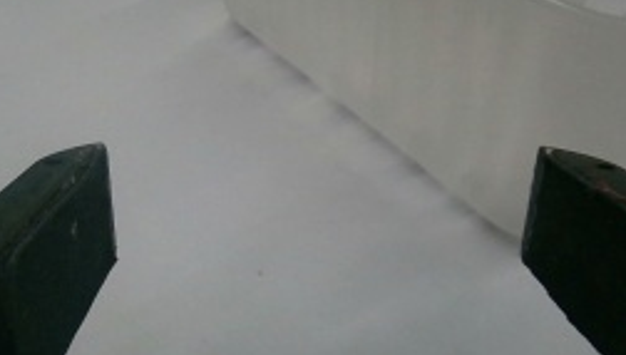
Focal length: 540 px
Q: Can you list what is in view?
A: I can see two dark gripper jaws, a pale surface, and part of a whitish object with a smooth upright side.
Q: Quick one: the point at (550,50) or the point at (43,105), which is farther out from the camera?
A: It's the point at (43,105).
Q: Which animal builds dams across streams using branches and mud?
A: The beaver
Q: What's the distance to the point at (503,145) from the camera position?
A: 17.7 centimetres, roughly.
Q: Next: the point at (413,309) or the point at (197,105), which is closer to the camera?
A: Going with the point at (413,309).
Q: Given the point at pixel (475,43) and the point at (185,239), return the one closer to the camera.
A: Looks like the point at pixel (475,43).
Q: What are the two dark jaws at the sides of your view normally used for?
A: Gripping and holding objects
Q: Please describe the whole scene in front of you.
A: My view is mostly a plain, pale grey-white surface, with a dark gripper jaw on each side. At the upper right, the upright side of a whitish object rises from the surface, with a soft shadow along its base. The picture is a little blurry, and nothing is clearly held between the jaws.
